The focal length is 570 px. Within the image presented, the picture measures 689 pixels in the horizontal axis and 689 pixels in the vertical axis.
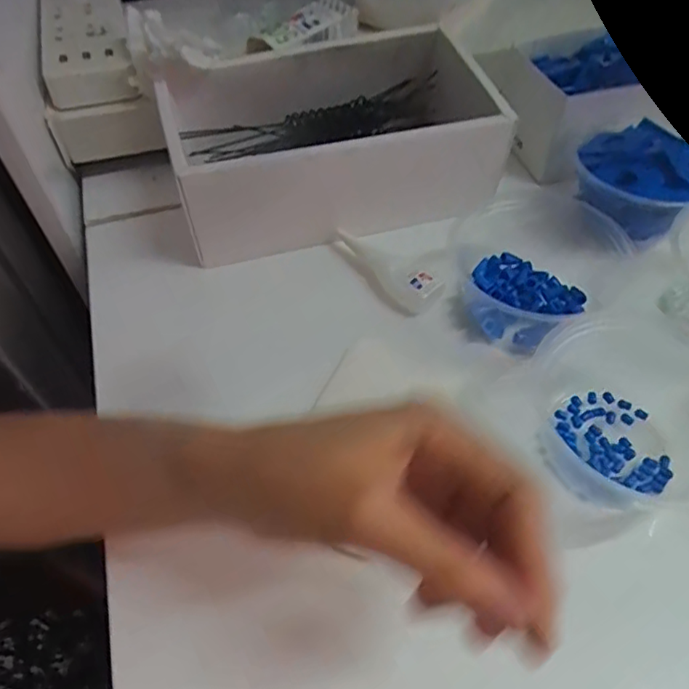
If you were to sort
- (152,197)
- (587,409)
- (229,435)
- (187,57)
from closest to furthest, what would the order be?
(229,435) < (587,409) < (187,57) < (152,197)

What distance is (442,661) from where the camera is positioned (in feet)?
0.895

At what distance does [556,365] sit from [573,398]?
0.024 metres

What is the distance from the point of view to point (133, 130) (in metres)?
0.468

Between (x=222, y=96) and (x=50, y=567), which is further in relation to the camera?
(x=50, y=567)

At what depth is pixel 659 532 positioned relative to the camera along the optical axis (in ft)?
1.012

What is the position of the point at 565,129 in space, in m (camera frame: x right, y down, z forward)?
(0.165, -0.160, 0.428)

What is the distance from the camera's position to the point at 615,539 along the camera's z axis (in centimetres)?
30.8

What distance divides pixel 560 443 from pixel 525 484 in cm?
16.4

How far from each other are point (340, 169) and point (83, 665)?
438 millimetres

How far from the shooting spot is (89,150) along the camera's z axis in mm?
479

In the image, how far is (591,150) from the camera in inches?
16.59

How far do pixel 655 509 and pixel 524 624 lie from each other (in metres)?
0.186

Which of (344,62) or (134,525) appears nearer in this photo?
(134,525)

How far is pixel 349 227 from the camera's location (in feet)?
1.430

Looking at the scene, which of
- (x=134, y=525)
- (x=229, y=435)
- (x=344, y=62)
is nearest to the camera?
(x=229, y=435)

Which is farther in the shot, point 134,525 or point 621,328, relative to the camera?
point 621,328

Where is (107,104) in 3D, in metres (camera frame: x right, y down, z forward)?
(-0.186, -0.188, 0.451)

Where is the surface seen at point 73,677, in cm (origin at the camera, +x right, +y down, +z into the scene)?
(-21.1, 25.9, 44.6)

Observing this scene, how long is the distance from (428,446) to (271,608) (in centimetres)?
15.3

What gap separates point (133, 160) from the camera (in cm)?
49.8

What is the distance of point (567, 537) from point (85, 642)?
1.340 ft

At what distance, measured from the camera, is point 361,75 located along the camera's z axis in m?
0.447
